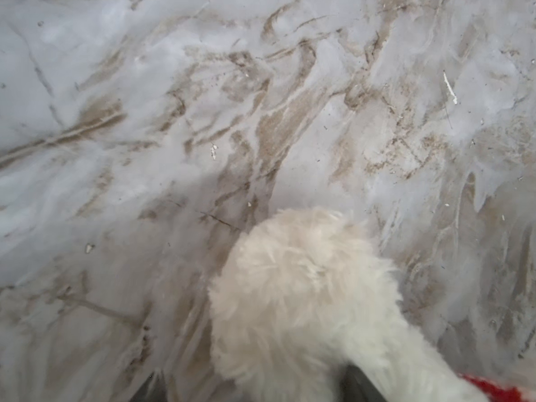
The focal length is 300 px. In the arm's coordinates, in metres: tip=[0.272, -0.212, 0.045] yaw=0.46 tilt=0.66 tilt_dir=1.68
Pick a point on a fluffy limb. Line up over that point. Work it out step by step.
Fluffy limb: at (305, 298)
Spot straight below the gripper: (228, 357)
Offset right in the image ~ 0.015 m
Offset up in the image ~ 0.027 m
Image right, in the arm's axes = (cos(yaw), sin(yaw)) = (cos(0.46), sin(0.46)) = (0.896, 0.444)
Image up, in the arm's axes = (-sin(yaw), cos(yaw)) = (-0.444, 0.896)
Move = offset right * image right + offset up * image up = 0.015 * (0.896, 0.444) + 0.027 * (-0.444, 0.896) = (0.001, 0.031) m
Goal = tip + move = (0.272, -0.212) + (0.001, 0.031) = (0.273, -0.181) m
Length of the move = sqrt(0.001**2 + 0.031**2) = 0.031 m
Lined up already (within 0.02 m)? 0.031 >= 0.02, so no
